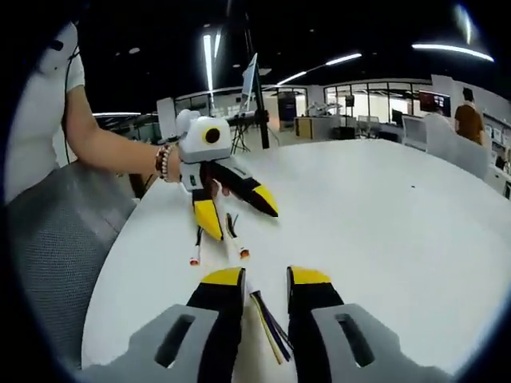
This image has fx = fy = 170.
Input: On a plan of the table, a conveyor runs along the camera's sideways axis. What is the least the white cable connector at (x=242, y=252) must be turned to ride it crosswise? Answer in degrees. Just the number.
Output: 12
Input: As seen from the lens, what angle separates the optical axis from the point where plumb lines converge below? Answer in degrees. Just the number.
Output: 65
